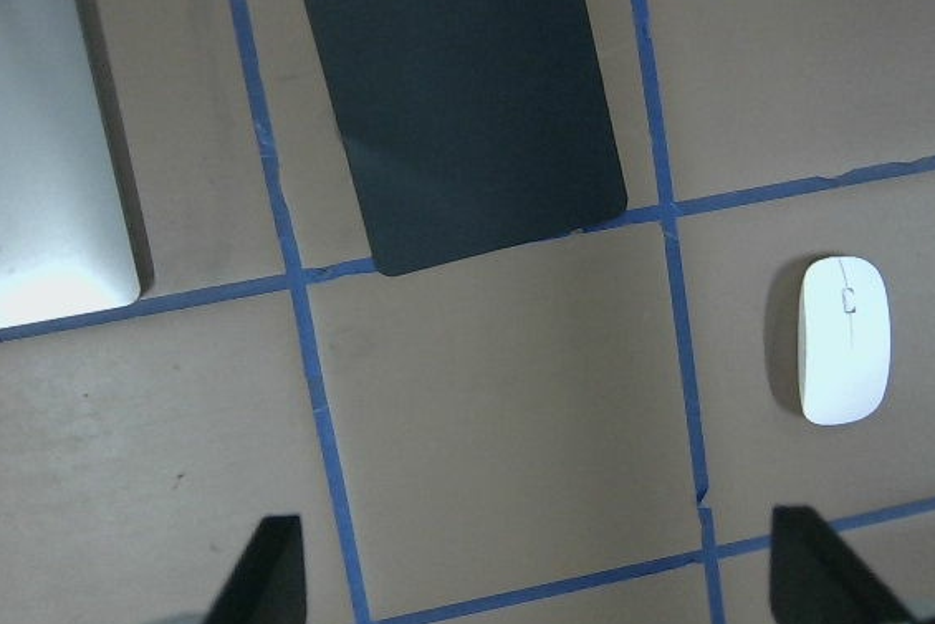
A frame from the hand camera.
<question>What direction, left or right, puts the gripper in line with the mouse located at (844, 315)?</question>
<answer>Going by the photo, right.</answer>
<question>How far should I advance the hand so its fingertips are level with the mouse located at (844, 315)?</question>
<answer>Something like 33.3cm.</answer>
